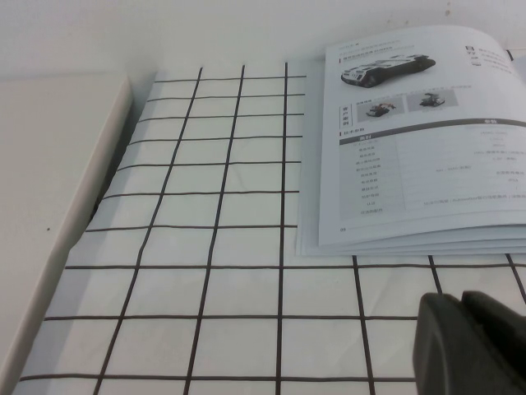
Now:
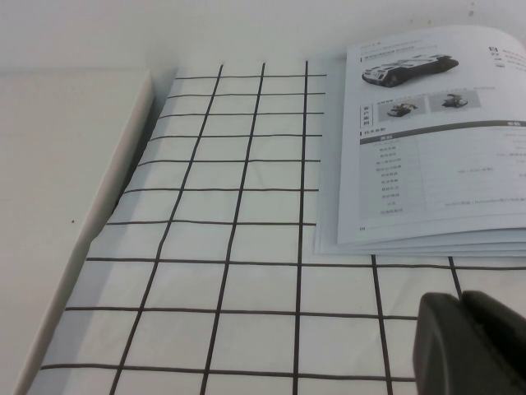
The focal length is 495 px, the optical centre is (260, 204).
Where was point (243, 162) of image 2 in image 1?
[224, 165]
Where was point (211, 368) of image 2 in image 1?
[193, 374]
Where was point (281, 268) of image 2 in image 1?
[263, 272]
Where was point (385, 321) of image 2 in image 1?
[367, 321]
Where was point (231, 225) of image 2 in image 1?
[212, 229]
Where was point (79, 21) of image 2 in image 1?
[55, 26]
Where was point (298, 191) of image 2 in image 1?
[279, 193]
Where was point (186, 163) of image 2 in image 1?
[167, 167]
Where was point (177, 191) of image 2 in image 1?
[158, 195]
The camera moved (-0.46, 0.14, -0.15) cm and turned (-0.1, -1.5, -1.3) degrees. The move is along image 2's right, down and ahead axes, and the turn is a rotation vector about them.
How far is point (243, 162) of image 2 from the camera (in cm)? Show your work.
Same point in image 1: (224, 165)
Lens distortion: small
Without the rotation = (224, 165) rotated by (0.1, 1.5, 1.3) degrees = (238, 164)
Shift in x = 238 - 243 = -5 px, too small to triangulate
Depth by eye: about 43.8 cm
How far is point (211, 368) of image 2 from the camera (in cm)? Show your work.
Same point in image 1: (193, 374)
Lens distortion: small
Without the rotation = (193, 374) rotated by (0.1, 1.5, 1.3) degrees = (202, 371)
Shift in x = 202 - 211 = -9 px, too small to triangulate
Depth by eye: about 28.5 cm
